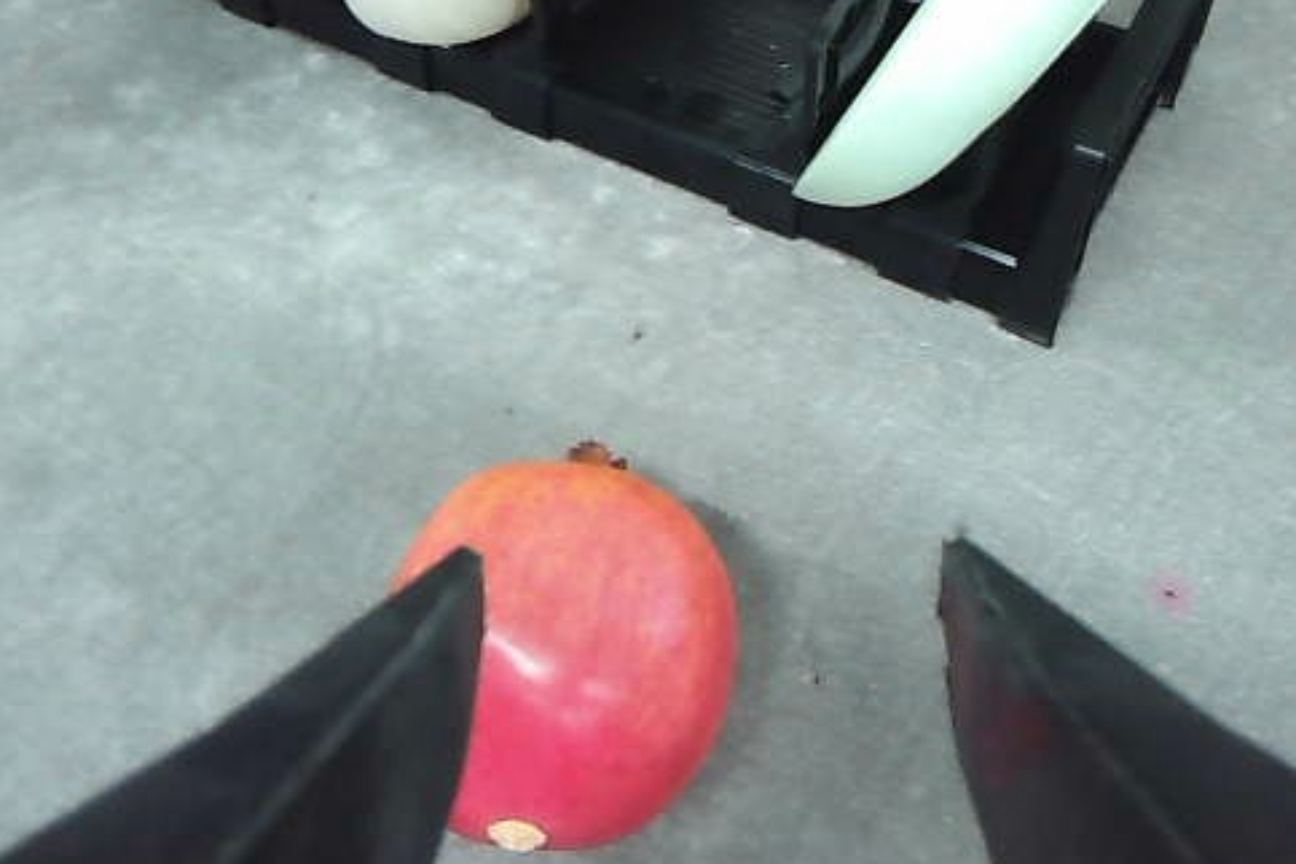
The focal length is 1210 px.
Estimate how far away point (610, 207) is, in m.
0.39
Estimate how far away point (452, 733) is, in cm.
11.0
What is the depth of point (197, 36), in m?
0.45
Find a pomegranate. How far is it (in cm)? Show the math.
Position in the image: (580, 650)
Edge pixels: (532, 460), (624, 835)
Span in the image = √((624 − 532)² + (835 − 460)²) = 386 px
Real span ≈ 7.7 cm
Depth = focal length × real span / span in the image = 1210 × 7.7 / 386 = 24.1 cm
